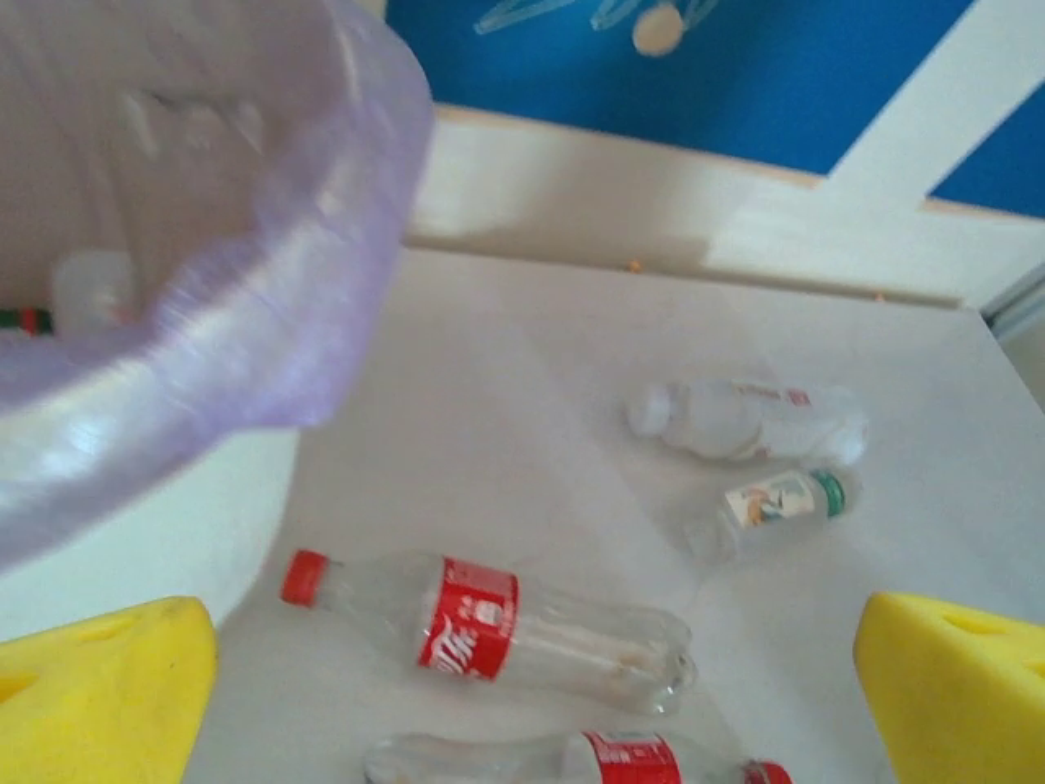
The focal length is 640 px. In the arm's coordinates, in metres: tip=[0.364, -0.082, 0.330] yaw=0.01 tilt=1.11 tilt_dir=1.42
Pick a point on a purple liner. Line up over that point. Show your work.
Purple liner: at (245, 327)
Going straight down, the gripper lands: below the picture
Error right in the picture ≈ -0.055 m
Error up in the picture ≈ 0.061 m
Picture right, in the arm's axes = (cos(yaw), sin(yaw)) = (cos(0.01), sin(0.01)) = (1.000, 0.010)
Picture up, in the arm's axes = (-sin(yaw), cos(yaw)) = (-0.010, 1.000)
Move = error right × picture right + error up × picture up = -0.055 × (1.000, 0.010) + 0.061 × (-0.010, 1.000) = (-0.056, 0.060) m
New position = tip + move = (0.364, -0.082) + (-0.056, 0.060) = (0.308, -0.022) m
Length of the move = √((-0.056)² + 0.060²) = 0.082 m
Lined up before the move (within 0.02 m)? 0.082 ≥ 0.02, so no
